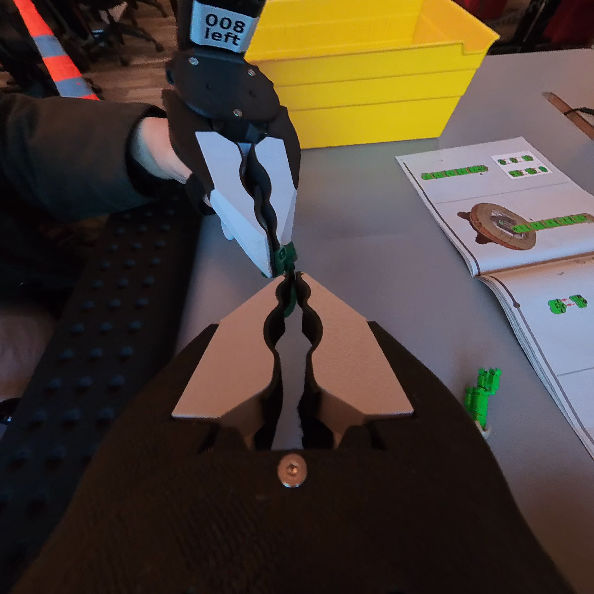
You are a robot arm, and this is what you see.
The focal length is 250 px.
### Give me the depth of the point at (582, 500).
150mm

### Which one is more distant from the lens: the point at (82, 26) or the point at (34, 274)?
The point at (82, 26)

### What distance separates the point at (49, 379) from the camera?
181mm

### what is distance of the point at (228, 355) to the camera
82mm

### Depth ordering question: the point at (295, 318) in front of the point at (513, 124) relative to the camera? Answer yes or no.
Yes

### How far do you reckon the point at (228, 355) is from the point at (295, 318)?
140mm

